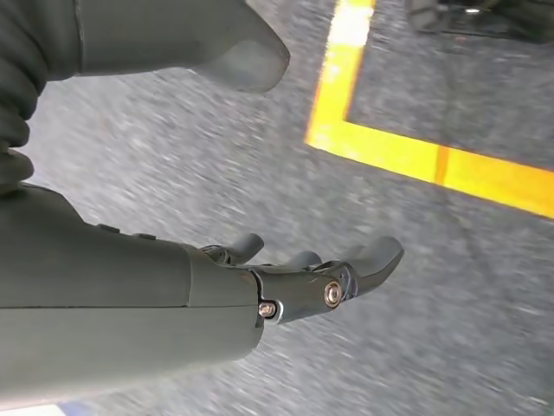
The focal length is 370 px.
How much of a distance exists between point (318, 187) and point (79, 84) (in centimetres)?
89.2

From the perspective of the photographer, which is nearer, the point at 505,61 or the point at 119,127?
the point at 505,61

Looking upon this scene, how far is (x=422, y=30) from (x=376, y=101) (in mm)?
135

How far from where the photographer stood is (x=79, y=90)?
1198 millimetres

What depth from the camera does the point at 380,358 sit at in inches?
28.19

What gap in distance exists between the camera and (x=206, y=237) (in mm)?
946

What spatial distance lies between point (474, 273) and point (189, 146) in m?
0.702

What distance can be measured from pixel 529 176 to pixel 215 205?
65.4cm

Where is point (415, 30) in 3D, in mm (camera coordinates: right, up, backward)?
(233, 299, -616)

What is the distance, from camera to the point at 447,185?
614mm

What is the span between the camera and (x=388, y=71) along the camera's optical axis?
0.651 metres

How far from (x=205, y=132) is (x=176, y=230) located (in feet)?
0.910

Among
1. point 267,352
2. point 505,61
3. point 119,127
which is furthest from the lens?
point 119,127

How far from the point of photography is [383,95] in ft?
2.168

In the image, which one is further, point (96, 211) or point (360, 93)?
point (96, 211)

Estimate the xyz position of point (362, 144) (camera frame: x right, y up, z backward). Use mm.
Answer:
(161, 119, -693)

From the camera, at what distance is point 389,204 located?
2.211 ft

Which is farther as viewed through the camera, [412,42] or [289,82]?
[289,82]

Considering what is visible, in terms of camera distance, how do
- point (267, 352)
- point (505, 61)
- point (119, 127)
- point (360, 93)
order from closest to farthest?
point (505, 61) < point (360, 93) < point (267, 352) < point (119, 127)

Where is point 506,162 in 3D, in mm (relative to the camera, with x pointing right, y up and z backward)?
(360, 71, -561)

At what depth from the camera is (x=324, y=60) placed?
717 millimetres

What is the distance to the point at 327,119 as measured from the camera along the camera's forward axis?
0.727m

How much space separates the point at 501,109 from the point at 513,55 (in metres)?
0.079
